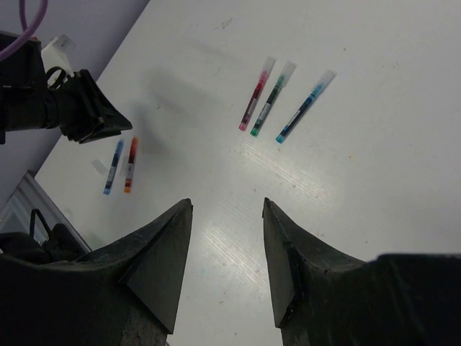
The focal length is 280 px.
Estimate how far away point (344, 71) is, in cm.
44.6
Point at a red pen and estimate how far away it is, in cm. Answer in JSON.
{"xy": [256, 96], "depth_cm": 49.2}
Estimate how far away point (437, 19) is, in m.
0.410
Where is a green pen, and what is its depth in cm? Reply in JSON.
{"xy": [271, 99], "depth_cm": 47.7}
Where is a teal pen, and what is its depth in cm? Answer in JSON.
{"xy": [302, 108], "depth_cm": 45.1}
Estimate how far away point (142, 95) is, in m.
0.607
